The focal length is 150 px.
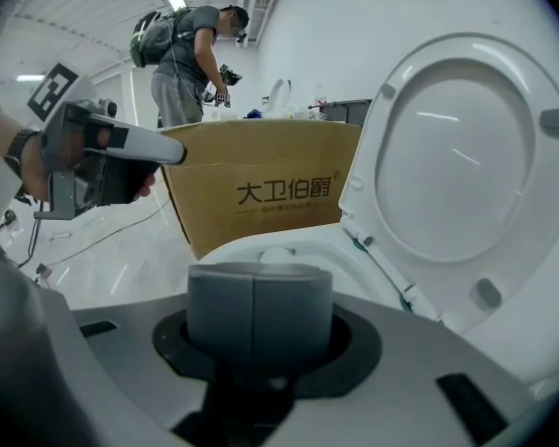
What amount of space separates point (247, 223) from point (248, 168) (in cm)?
20.3

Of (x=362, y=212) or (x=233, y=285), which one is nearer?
(x=233, y=285)

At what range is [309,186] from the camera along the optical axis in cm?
52.6

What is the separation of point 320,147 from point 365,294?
1.415 feet

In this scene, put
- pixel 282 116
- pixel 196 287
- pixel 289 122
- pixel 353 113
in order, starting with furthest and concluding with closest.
pixel 282 116
pixel 353 113
pixel 289 122
pixel 196 287

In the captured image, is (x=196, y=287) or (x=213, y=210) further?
(x=213, y=210)

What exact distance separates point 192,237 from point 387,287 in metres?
0.605

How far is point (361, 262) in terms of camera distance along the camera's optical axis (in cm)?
30.2

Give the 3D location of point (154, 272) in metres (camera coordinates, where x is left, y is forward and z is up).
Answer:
(0.643, 0.641, -0.269)

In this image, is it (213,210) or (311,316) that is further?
(213,210)

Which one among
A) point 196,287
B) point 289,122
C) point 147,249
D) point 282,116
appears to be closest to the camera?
point 196,287

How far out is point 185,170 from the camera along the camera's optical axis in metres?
0.387

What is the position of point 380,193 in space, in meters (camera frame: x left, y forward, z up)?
(-0.195, 0.260, 0.055)

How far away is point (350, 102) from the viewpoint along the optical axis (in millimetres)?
442

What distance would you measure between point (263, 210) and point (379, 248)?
37.7 cm

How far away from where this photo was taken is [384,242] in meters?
0.265

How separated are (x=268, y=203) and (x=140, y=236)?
3.208 feet

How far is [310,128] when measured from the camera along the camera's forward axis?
1.341 ft

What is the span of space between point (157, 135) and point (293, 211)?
493 mm

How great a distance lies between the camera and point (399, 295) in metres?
0.226

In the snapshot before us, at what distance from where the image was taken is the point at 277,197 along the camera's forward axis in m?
0.520

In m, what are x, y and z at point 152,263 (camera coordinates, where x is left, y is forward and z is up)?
(0.693, 0.680, -0.235)

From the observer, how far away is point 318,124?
1.334 ft
